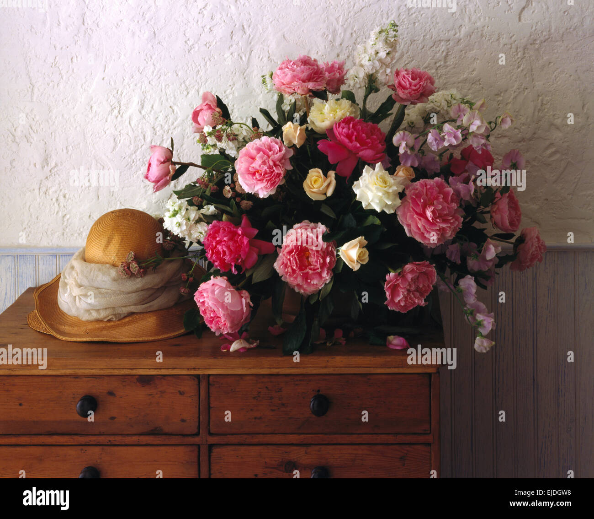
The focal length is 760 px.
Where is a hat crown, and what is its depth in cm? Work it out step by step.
Pixel: (123, 237)
Edges: (85, 247), (162, 228)
Apparent size = √((162 - 85)² + (247 - 228)²) = 79 px
Real size ≈ 14.8 cm
Distance = focal length × real size / apparent size = 760 × 14.8 / 79 = 142.4 cm
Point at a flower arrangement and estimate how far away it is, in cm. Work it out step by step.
Pixel: (345, 203)
Edges: (164, 221), (511, 188)
Apparent size = √((511 - 164)² + (221 - 188)²) = 349 px
Real size ≈ 60.8 cm
Distance = focal length × real size / apparent size = 760 × 60.8 / 349 = 132.4 cm
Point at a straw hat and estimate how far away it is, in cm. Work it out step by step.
Pixel: (112, 253)
Edges: (71, 340), (160, 223)
Apparent size = √((160 - 71)² + (340 - 223)²) = 147 px
Real size ≈ 27.3 cm
Distance = focal length × real size / apparent size = 760 × 27.3 / 147 = 141.1 cm
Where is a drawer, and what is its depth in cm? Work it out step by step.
Pixel: (325, 391)
Edges: (211, 403), (430, 403)
Apparent size = 430 - 211 = 219 px
Real size ≈ 37.7 cm
Distance = focal length × real size / apparent size = 760 × 37.7 / 219 = 130.8 cm
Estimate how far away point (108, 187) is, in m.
1.68
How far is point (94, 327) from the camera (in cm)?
138.3
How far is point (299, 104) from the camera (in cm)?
139.6
